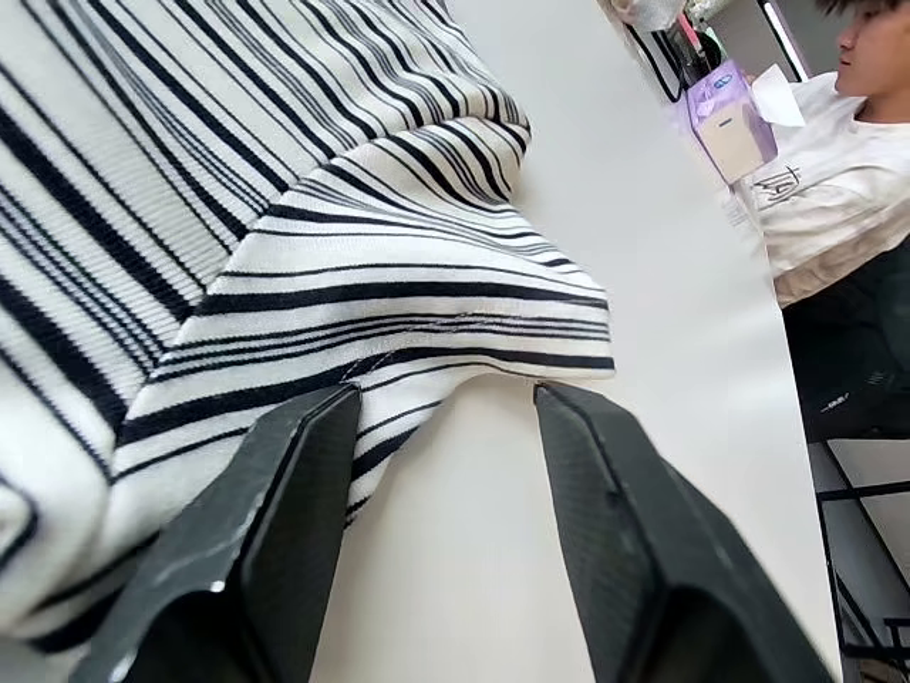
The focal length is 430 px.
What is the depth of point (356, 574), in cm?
8.7
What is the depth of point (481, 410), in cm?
12.4
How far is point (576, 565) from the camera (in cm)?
7.3
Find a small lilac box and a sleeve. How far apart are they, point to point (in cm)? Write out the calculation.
Small lilac box: pixel (730, 130), depth ≈ 54.4 cm
Sleeve: pixel (428, 306), depth ≈ 11.4 cm
Difference in the image plane ≈ 45.4 cm
Depth difference = 54.4 − 11.4 = 43.0 cm
Total distance = √(difference in the image plane² + depth difference²) = √(45.4² + 43.0²) = 62.5 cm
